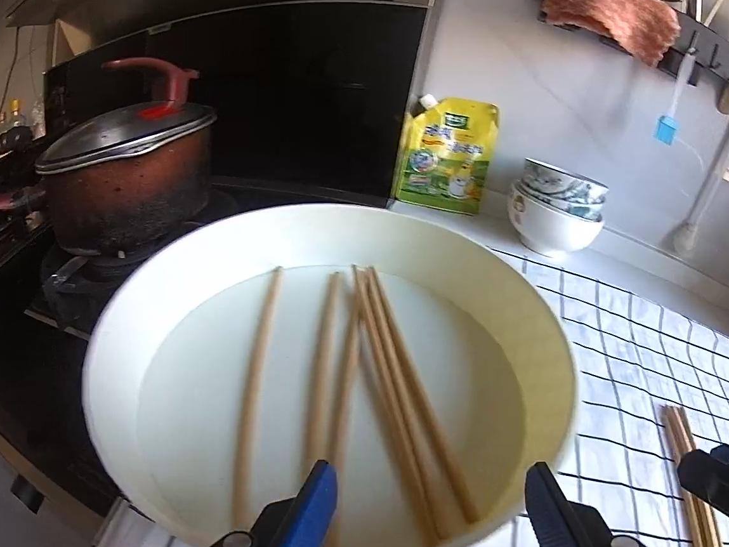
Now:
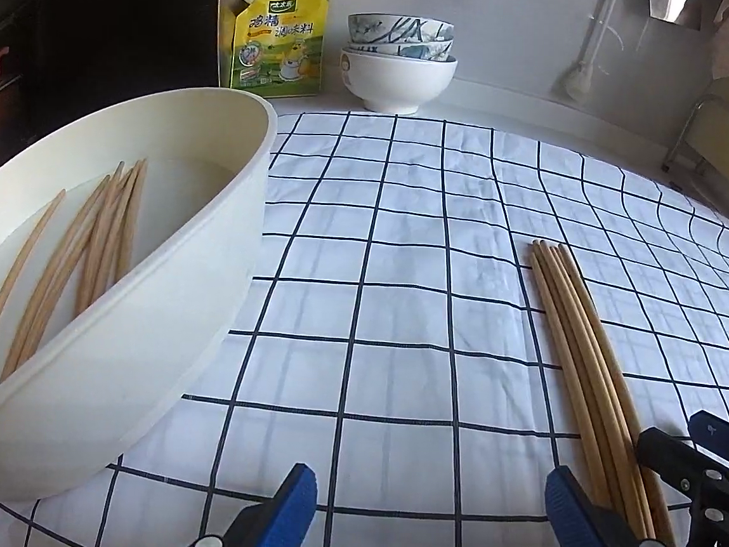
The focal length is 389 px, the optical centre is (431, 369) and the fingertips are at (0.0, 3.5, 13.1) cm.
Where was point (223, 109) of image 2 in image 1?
[470, 257]
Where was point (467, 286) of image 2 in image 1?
[633, 440]
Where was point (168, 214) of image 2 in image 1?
[426, 342]
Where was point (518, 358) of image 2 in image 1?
[662, 492]
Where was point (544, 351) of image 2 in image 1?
[674, 489]
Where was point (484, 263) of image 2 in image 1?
[639, 423]
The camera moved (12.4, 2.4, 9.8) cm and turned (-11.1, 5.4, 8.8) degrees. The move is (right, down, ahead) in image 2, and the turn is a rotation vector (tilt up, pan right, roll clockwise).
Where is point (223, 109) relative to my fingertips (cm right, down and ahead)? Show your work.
In image 1: (470, 257)
Lens distortion: too large to triangulate
Depth by eye: about 18.1 cm
Right of the camera: about -13.3 cm
Down from the camera: about -16.7 cm
Offset = (right, down, depth) - fingertips = (-13.3, -16.7, 18.1) - (0.0, 3.5, 13.1) = (-13.3, -20.2, 5.0) cm
Between the fingers? no
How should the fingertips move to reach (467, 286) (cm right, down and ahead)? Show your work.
In image 1: (633, 440)
Lens distortion: too large to triangulate
Depth by eye: about 21.4 cm
Right of the camera = (x - centre x) * depth / focal length = (467 - 431) * 21.4 / 389 = 2.0 cm
Down from the camera = (y - centre y) * depth / focal length = (286 - 369) * 21.4 / 389 = -4.6 cm
Offset = (right, down, depth) - fingertips = (2.0, -4.6, 21.4) - (0.0, 3.5, 13.1) = (2.0, -8.1, 8.3) cm
Between the fingers? no
